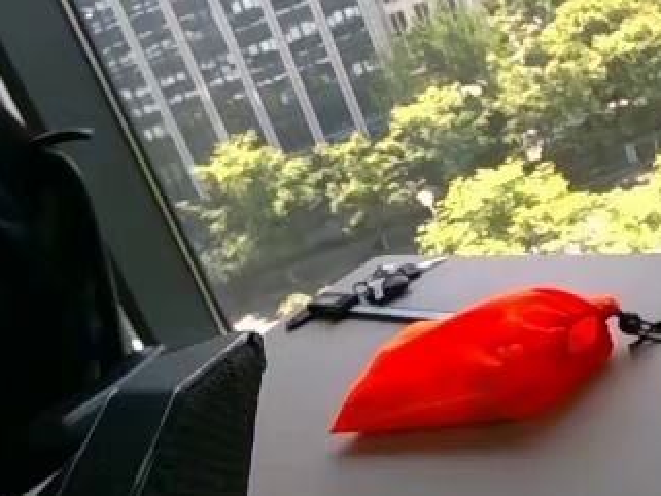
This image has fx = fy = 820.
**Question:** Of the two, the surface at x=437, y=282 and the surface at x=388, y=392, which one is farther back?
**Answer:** Farther: the surface at x=437, y=282

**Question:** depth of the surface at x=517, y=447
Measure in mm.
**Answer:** Roughly 495 millimetres from the viewpoint.

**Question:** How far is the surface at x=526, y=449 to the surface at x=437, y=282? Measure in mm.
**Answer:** Just about 319 millimetres.

